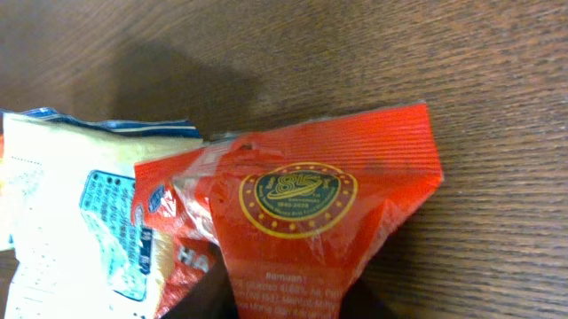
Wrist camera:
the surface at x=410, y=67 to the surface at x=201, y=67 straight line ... 10cm
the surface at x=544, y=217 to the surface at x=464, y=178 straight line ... 2cm
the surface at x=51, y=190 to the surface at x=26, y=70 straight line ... 23cm
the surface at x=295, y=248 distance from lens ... 7cm
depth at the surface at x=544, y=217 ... 8cm
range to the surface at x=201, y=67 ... 15cm
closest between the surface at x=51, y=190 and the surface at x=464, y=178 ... the surface at x=464, y=178
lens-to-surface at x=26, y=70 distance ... 29cm
